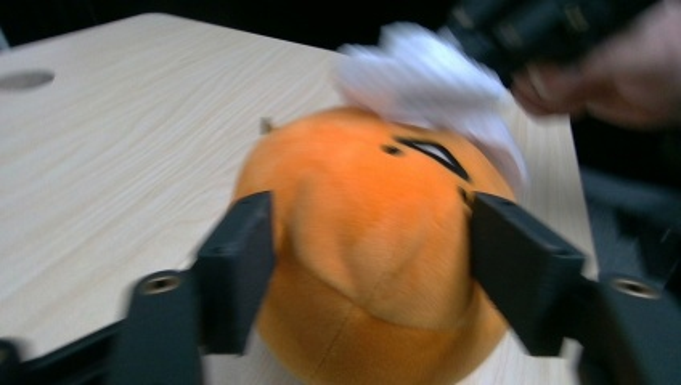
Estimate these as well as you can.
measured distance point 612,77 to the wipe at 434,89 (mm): 104
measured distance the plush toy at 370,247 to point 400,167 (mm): 28
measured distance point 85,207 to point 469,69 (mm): 237
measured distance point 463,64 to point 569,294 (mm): 93
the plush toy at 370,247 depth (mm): 98
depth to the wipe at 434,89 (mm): 128
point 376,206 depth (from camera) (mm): 102
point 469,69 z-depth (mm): 131
